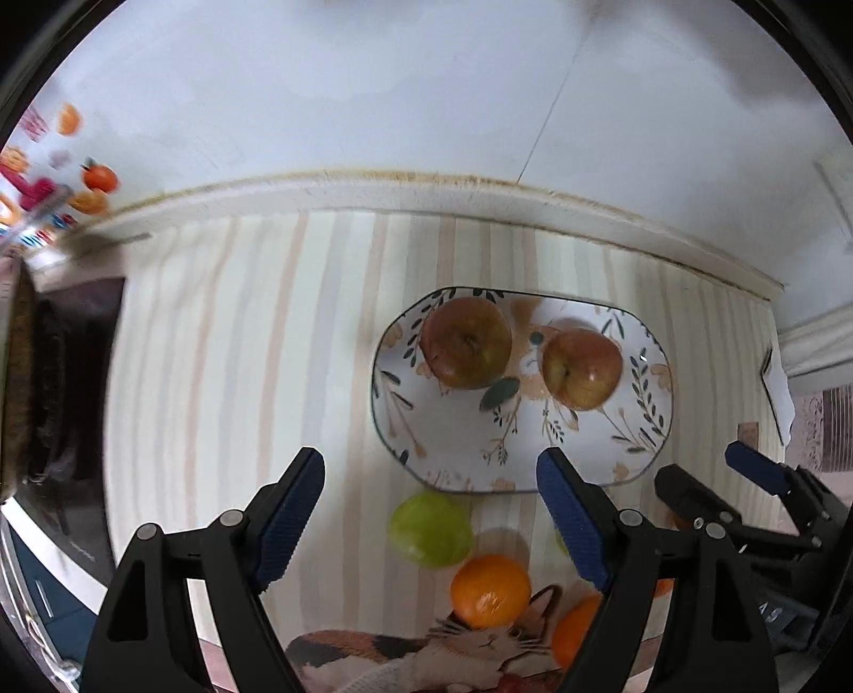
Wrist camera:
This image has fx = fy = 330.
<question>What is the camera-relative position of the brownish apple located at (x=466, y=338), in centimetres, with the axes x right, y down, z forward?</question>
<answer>(2.4, -1.5, 21.0)</answer>
